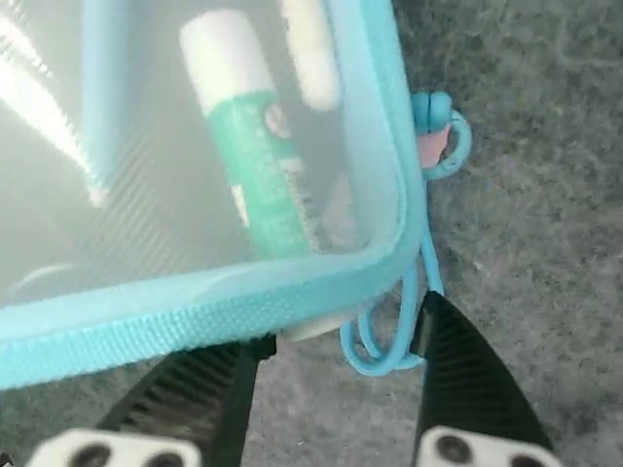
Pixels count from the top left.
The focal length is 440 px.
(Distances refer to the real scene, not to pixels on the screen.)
Say how far the spot at pixel x=473, y=413 is from the spot at pixel x=594, y=438. No need to be exact. Write numbers in words.
nineteen centimetres

In terms of depth, which comes first from the camera: the spot at pixel x=503, y=328 or the spot at pixel x=557, y=46?
the spot at pixel x=557, y=46

If you stretched a string from the spot at pixel x=167, y=132 straight to the spot at pixel x=305, y=381, how long would it be? No need to be exact. Write numbers in words.
thirteen centimetres

Is the spot at pixel x=473, y=413 nearer to the camera than the spot at pixel x=167, y=132, or the other way round?
the spot at pixel x=473, y=413

Let me know the depth of the spot at pixel x=594, y=438. No need to be exact. Write numbers in words.
twenty-two centimetres

Could you work out the distance between the spot at pixel x=557, y=46 and the spot at pixel x=503, y=328? No need to be exact. Write numbers in words.
twelve centimetres

What depth does the camera see the spot at pixel x=305, y=381 at? No need to be exact. Write numbers in words.
twenty-one centimetres

